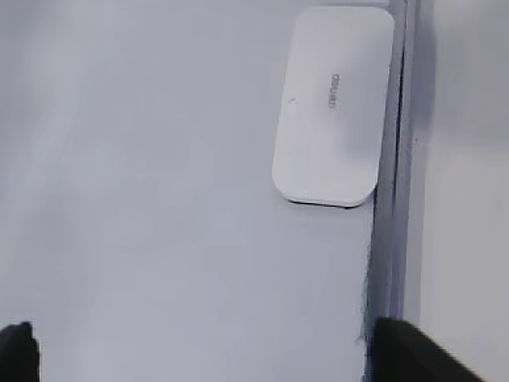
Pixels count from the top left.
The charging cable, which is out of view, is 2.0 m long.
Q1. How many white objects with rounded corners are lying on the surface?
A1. There is one.

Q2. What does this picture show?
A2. A white, rounded rectangular object lies on a pale surface beside a long grey strip, with dark shapes at the bottom corners.

Q3. how far is the hand from the point at <334, 106> at the finger tips
A3. 29.2 cm

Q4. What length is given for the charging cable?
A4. 2.0 m

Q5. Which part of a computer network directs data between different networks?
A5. A router

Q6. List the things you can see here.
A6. I can see a white rounded rectangular object, a pale surface, a grey strip and dark gripper tips at the bottom corners.

